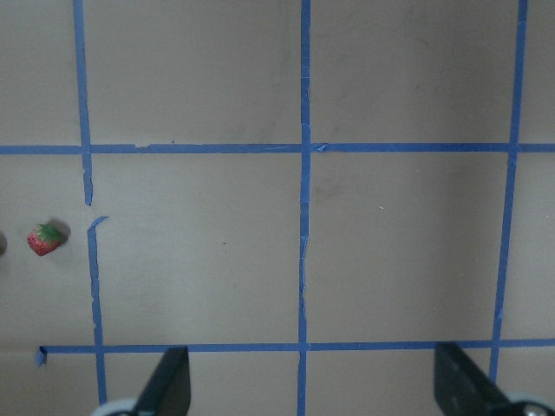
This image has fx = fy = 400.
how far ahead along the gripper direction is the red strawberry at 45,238 10.7 in
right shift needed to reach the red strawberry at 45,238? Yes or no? no
